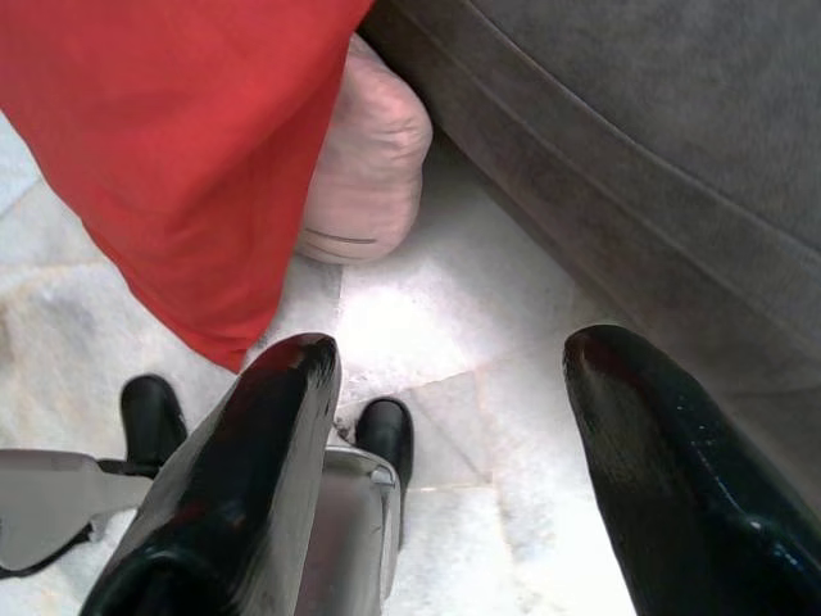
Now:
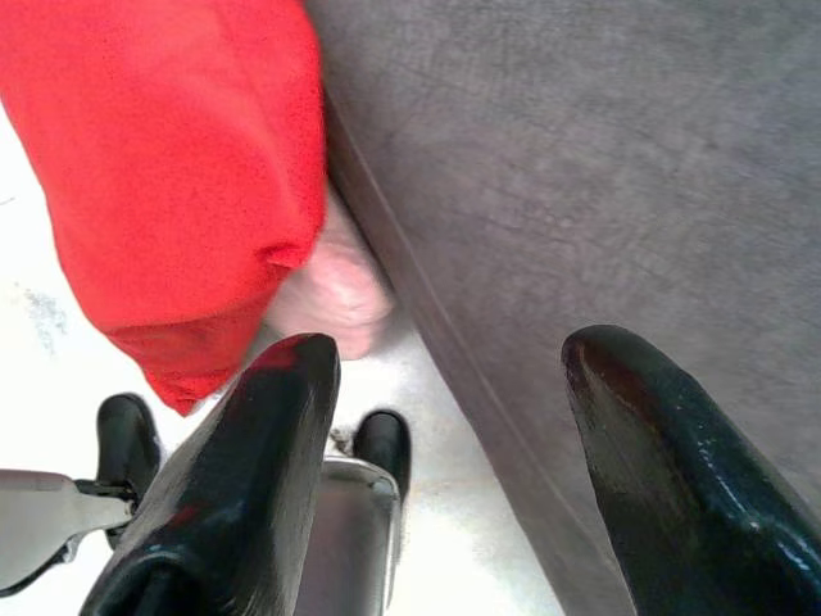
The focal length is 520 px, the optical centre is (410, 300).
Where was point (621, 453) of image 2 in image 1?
on the gripper
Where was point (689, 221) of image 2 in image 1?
out of view
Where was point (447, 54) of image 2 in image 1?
out of view
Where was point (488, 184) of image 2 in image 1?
out of view
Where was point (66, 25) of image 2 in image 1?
out of view
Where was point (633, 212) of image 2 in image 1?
out of view
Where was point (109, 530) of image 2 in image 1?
hidden
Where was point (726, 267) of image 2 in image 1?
out of view
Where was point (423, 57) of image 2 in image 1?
out of view
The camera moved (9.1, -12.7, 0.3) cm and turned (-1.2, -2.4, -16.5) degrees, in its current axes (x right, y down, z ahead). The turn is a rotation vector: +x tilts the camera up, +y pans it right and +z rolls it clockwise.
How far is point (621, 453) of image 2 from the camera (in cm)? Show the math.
Same point in image 1: it moves with the camera, so can't triangulate
Depth by eye ≈ 7.8 cm
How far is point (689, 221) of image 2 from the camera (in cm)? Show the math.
Same point in image 1: out of view, so can't triangulate
Depth by eye ≈ 21.1 cm
